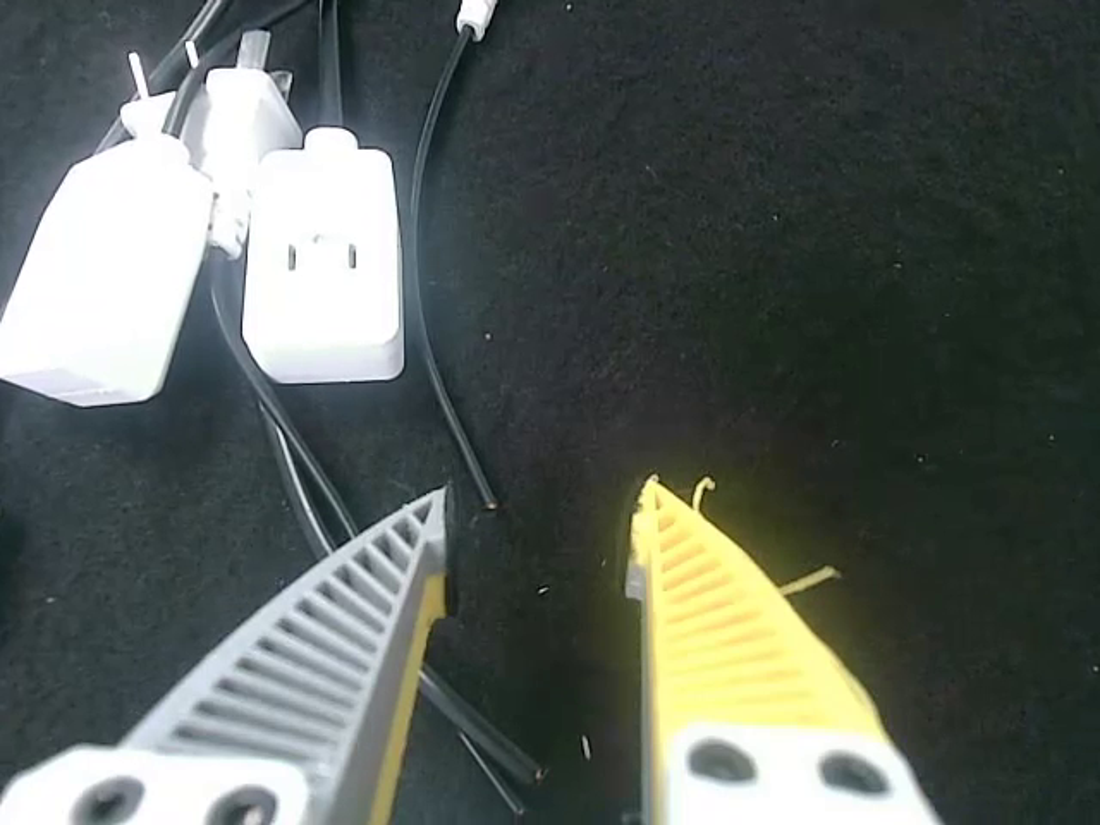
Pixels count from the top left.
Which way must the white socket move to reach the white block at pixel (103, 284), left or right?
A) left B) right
A) left
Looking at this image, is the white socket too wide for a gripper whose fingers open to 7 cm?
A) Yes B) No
B) No
